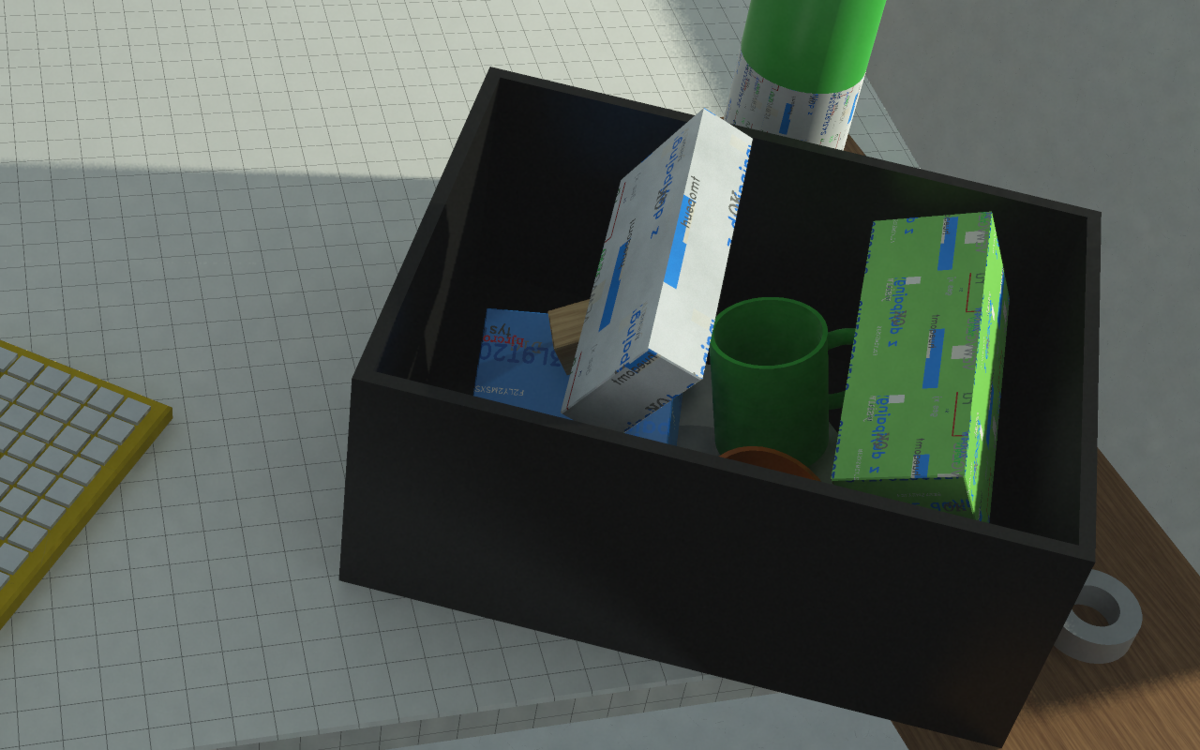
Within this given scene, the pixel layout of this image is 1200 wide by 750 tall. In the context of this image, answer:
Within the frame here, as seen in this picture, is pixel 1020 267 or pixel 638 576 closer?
pixel 638 576

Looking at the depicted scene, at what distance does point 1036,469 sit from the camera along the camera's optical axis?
114.7 centimetres

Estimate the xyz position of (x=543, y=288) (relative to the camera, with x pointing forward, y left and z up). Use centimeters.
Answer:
(131.6, 4.0, 6.1)

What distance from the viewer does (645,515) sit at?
3.344 feet

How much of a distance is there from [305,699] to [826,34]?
0.542 meters

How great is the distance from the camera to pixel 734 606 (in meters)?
1.055

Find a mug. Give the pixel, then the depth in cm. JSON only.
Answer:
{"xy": [777, 392], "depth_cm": 112.5}

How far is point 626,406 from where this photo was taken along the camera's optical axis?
1028 millimetres

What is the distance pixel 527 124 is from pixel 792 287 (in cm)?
21.1

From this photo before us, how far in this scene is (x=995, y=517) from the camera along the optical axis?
1218mm

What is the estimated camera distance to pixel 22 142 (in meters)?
1.356

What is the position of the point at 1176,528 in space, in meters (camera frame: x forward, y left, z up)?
(1.815, -0.556, -0.148)

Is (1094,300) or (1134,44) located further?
(1134,44)

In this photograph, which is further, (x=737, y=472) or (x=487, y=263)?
(x=487, y=263)

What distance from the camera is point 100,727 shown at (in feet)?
3.347

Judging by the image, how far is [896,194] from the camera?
3.940 feet

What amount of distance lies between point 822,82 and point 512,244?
238 millimetres

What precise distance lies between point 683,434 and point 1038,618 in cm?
29.0
